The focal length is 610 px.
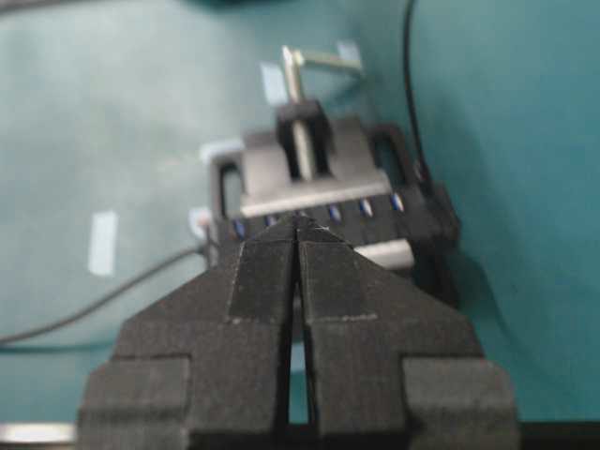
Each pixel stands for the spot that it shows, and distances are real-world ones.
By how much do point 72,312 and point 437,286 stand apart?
256mm

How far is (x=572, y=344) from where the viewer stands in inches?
14.97

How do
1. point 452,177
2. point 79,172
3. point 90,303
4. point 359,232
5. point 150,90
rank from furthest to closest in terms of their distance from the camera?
point 150,90, point 79,172, point 452,177, point 90,303, point 359,232

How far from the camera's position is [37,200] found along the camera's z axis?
504 mm

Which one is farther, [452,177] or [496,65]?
[496,65]

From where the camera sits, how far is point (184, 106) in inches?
21.94

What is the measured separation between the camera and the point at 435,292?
41.2 cm

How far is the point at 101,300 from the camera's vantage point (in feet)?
1.32

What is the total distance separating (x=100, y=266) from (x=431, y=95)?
0.31m

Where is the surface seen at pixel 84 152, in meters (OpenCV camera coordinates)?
(-0.186, -0.070, 0.533)

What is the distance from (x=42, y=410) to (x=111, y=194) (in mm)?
183

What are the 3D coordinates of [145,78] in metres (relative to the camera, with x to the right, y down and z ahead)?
(-0.146, -0.149, 0.588)

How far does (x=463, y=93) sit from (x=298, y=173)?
0.17m

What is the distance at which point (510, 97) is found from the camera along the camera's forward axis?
1.716 ft

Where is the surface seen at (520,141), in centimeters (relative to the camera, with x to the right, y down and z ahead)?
(18.0, -7.4, 49.0)

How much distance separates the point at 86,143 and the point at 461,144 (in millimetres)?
323

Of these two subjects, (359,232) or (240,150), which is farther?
(240,150)

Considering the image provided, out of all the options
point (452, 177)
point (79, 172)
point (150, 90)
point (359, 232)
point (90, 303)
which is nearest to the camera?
point (359, 232)

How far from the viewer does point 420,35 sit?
589mm

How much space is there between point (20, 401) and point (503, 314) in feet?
1.05

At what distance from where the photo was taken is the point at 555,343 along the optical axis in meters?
0.38

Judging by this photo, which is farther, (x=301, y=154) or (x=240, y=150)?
(x=240, y=150)

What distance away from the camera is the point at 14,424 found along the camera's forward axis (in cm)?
38.1
